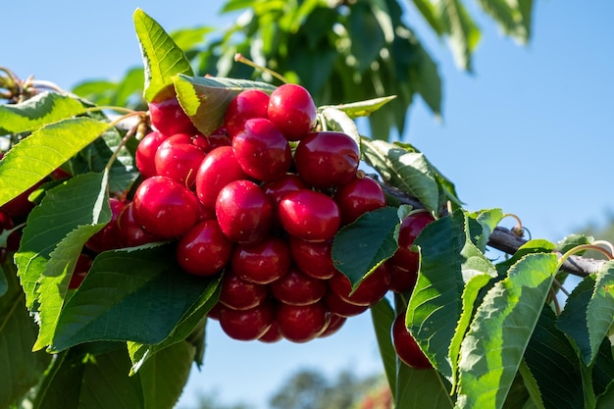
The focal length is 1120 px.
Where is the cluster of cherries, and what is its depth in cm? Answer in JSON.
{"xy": [260, 214], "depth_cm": 42.0}
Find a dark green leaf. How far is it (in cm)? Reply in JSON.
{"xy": [128, 296], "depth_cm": 41.8}
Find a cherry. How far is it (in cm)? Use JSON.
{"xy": [327, 159], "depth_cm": 42.6}
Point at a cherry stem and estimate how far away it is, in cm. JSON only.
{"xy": [260, 68], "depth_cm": 46.9}
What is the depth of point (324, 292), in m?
0.448
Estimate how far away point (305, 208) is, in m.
0.416
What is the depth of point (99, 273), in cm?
41.5
